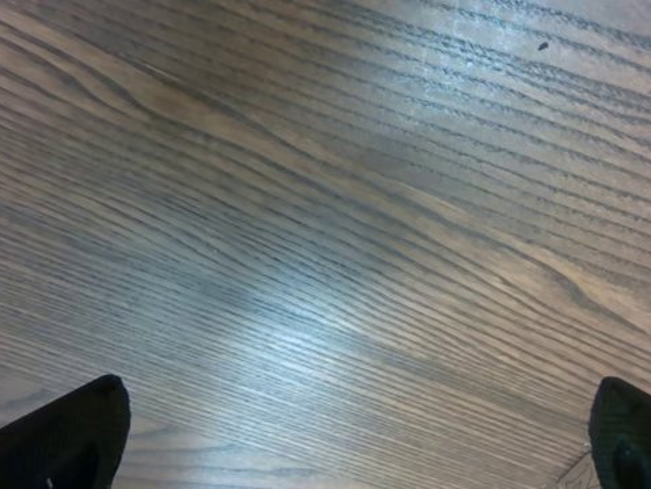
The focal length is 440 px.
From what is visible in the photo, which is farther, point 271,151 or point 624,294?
point 624,294

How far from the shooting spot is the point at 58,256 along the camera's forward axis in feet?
0.622

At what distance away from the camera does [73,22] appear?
15.2 centimetres

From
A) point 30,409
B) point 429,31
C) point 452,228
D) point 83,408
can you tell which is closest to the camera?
point 83,408

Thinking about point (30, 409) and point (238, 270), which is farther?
point (30, 409)

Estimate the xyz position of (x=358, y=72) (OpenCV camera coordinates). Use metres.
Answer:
(0.012, -0.061, 0.156)

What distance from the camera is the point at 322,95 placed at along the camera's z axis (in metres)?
0.160

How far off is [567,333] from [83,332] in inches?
8.82

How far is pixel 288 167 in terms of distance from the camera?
0.171 metres

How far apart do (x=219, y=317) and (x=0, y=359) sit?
0.348 feet

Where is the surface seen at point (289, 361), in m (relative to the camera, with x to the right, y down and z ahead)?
(-0.017, 0.056, 0.210)

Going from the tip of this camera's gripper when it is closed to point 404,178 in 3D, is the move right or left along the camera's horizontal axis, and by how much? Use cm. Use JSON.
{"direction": "right", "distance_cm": 2.6}

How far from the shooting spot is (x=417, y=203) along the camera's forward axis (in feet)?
0.576

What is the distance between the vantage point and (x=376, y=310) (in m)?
0.197

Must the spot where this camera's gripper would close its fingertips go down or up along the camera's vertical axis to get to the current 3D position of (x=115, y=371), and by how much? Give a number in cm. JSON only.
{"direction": "down", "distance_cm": 2.6}

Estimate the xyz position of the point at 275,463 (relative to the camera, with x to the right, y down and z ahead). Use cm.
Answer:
(-2.7, 11.9, 24.0)

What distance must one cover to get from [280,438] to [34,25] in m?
0.206

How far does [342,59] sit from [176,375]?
16.1cm

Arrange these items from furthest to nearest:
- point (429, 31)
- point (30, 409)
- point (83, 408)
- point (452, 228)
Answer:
point (30, 409) → point (452, 228) → point (429, 31) → point (83, 408)

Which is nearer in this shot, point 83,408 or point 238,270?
point 83,408

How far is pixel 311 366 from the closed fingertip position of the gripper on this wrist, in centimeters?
11.9

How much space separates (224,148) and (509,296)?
0.136 m

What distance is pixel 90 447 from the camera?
0.079 meters

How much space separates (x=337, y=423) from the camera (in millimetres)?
226

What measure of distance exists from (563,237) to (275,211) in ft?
0.396

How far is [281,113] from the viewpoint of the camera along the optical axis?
0.163 meters

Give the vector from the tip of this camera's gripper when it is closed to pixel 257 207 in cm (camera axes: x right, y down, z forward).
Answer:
(-3.2, -4.9, 8.3)
